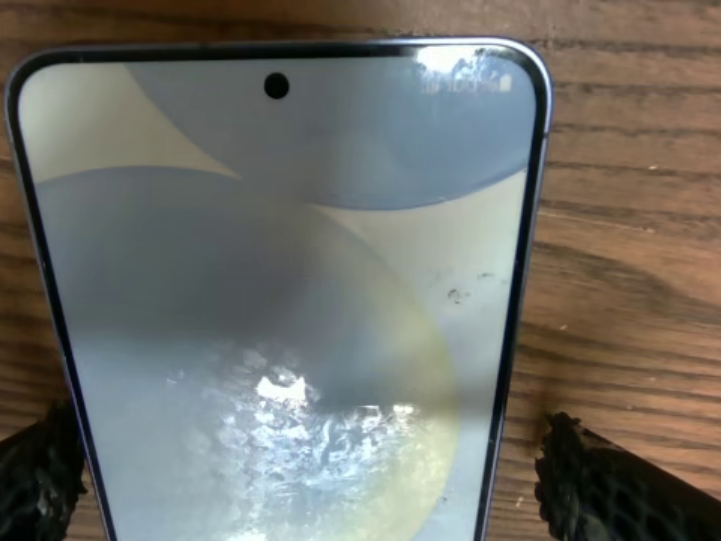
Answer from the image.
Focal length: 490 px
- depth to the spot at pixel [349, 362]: 8.8 cm
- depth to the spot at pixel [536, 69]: 7.3 cm
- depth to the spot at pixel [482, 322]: 8.8 cm
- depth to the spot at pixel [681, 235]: 9.0 cm
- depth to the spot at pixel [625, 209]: 8.7 cm
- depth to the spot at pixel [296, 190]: 7.5 cm
